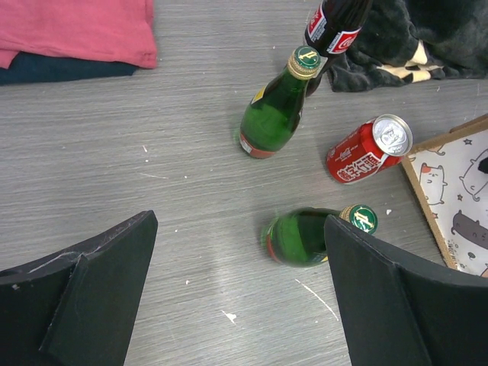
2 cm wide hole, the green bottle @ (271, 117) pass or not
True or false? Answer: false
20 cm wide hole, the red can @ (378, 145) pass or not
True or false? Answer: true
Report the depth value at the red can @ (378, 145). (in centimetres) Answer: 34.5 cm
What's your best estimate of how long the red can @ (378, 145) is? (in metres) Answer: 0.119 m
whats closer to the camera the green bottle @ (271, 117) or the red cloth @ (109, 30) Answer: the green bottle
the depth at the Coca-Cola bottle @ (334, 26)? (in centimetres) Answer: 34.0 cm
